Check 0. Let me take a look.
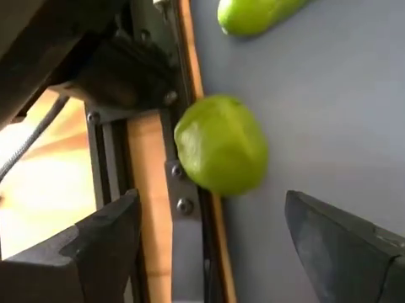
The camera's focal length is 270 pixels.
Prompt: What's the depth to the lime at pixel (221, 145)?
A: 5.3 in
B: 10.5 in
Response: A: 5.3 in

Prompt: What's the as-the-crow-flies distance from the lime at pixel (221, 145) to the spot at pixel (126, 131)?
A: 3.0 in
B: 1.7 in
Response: A: 3.0 in

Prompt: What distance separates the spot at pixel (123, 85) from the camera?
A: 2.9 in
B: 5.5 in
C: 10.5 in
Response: B: 5.5 in

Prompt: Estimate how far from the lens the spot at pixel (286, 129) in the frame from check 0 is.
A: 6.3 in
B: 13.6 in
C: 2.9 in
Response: A: 6.3 in

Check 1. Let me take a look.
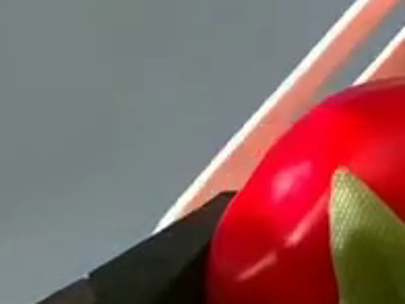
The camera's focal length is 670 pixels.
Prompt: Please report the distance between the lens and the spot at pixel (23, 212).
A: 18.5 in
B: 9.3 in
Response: B: 9.3 in

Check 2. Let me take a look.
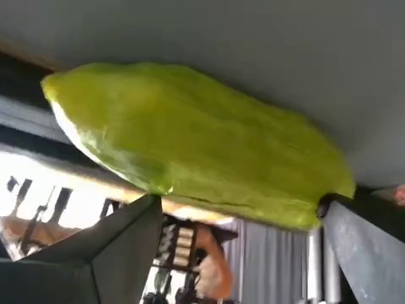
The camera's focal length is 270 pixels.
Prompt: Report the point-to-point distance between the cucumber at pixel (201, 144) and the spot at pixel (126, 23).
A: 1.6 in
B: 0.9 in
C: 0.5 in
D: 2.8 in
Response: A: 1.6 in

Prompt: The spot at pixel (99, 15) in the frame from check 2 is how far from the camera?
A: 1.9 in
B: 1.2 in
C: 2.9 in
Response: C: 2.9 in

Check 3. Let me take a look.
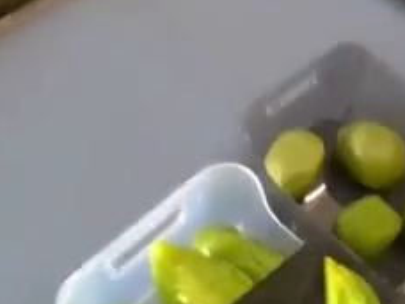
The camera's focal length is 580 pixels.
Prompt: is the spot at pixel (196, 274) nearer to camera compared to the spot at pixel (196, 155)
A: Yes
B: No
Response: A: Yes

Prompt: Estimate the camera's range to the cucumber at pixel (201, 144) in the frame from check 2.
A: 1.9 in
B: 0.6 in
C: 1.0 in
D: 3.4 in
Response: D: 3.4 in

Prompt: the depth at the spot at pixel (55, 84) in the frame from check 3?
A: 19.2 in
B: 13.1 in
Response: A: 19.2 in

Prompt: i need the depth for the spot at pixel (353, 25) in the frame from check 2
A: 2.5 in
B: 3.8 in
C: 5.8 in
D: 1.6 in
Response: A: 2.5 in

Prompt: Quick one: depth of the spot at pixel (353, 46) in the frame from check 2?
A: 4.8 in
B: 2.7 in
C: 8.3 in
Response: B: 2.7 in

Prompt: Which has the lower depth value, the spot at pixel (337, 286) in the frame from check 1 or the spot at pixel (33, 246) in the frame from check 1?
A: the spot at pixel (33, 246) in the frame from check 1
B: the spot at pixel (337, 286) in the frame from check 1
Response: B: the spot at pixel (337, 286) in the frame from check 1

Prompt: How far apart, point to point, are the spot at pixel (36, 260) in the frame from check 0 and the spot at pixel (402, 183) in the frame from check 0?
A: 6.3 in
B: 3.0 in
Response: A: 6.3 in

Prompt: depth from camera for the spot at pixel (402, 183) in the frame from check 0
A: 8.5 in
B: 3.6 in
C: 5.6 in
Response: C: 5.6 in

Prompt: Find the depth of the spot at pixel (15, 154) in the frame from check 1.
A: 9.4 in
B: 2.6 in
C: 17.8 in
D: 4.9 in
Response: A: 9.4 in

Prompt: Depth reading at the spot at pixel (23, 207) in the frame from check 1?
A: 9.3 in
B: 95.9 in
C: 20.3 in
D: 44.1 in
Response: A: 9.3 in

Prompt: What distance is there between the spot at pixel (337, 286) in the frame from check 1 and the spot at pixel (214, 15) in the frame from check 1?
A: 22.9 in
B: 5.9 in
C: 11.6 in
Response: B: 5.9 in

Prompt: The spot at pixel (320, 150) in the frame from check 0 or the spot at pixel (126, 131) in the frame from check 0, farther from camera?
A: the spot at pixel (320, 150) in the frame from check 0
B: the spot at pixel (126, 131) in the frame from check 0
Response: B: the spot at pixel (126, 131) in the frame from check 0

